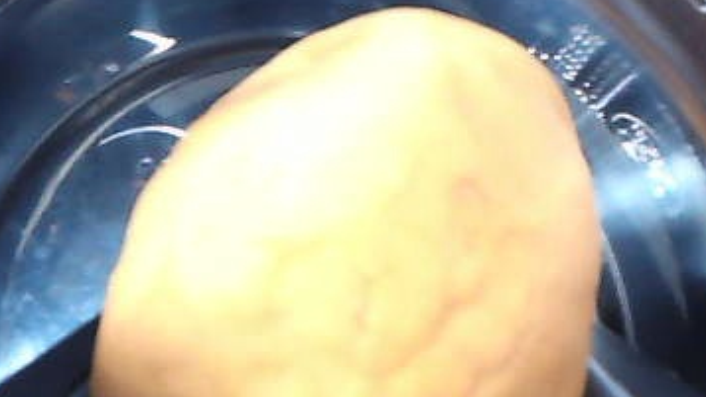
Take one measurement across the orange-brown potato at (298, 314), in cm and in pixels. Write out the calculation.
True size ≈ 6.7 cm
Opposite edges: (103, 314), (594, 314)
Size in the image = 594 - 103 = 491 px
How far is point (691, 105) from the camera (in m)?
0.15
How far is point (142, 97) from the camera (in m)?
0.18
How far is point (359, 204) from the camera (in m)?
0.11
